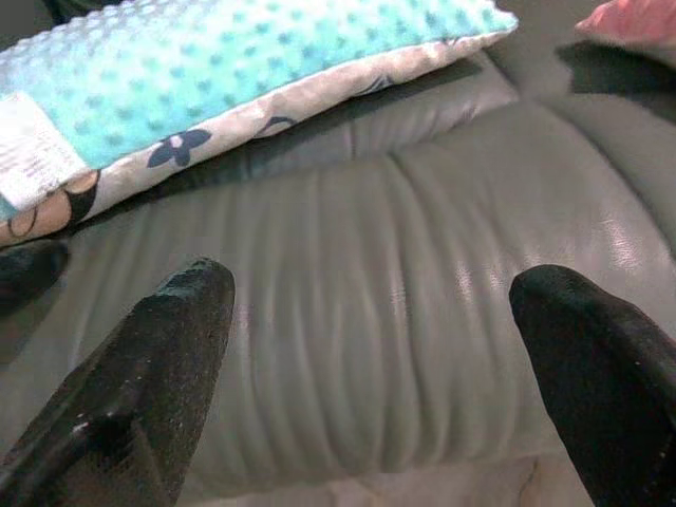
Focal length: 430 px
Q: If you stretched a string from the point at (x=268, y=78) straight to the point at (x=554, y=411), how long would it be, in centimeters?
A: roughly 29.2 cm
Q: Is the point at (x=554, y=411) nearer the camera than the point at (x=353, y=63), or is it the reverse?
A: the point at (x=554, y=411)
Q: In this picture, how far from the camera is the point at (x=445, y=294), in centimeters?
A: roughly 23.5 cm
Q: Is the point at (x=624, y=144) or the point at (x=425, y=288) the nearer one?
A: the point at (x=425, y=288)
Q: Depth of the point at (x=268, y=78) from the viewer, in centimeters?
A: roughly 31.1 cm
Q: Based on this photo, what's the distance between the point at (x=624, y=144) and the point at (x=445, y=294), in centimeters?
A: roughly 17.0 cm
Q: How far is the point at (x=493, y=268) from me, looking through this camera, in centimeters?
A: roughly 23.7 cm
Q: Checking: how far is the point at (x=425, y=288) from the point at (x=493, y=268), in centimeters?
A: roughly 4.0 cm
